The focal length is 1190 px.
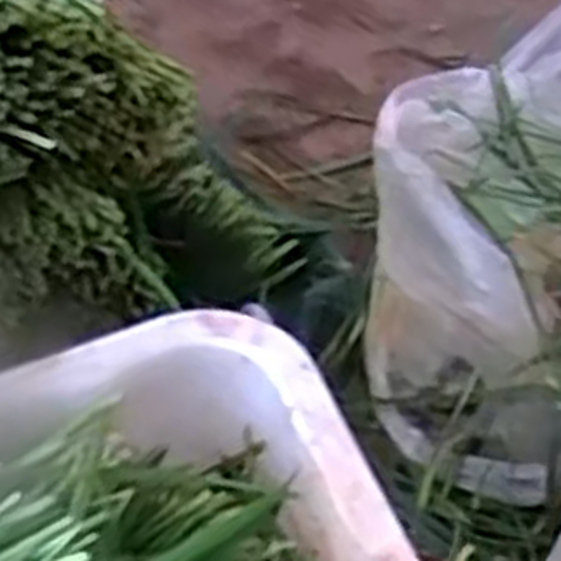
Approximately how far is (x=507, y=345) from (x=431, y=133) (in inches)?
8.34

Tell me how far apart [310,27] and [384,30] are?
0.280ft

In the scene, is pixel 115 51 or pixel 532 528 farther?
pixel 532 528

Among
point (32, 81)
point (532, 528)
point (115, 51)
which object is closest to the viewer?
point (32, 81)

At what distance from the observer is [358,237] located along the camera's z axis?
116.1 centimetres

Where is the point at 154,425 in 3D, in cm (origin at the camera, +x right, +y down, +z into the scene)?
(-6.9, 8.0, 68.5)

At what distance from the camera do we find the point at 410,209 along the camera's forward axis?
95.9 cm

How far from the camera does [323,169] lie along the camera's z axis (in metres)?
1.224

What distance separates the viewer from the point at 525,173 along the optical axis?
1.017 meters

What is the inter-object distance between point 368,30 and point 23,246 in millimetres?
639

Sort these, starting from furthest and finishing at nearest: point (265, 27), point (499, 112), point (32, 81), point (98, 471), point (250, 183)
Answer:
point (265, 27) → point (250, 183) → point (499, 112) → point (32, 81) → point (98, 471)

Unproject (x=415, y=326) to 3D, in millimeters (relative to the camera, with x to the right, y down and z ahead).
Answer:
(109, 37, 965)

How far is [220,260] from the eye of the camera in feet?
3.382

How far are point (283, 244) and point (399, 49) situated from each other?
387mm

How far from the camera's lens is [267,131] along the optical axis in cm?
125.1

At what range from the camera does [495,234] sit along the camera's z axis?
3.088 ft

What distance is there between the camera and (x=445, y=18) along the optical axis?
4.486ft

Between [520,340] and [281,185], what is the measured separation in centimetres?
39.1

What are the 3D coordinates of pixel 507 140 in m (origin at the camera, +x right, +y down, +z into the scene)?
(0.199, -0.123, 1.032)

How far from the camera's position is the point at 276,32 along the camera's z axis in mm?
1368

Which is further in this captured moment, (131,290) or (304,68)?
(304,68)

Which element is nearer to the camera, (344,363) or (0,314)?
(0,314)

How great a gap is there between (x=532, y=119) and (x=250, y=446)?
1.566 ft
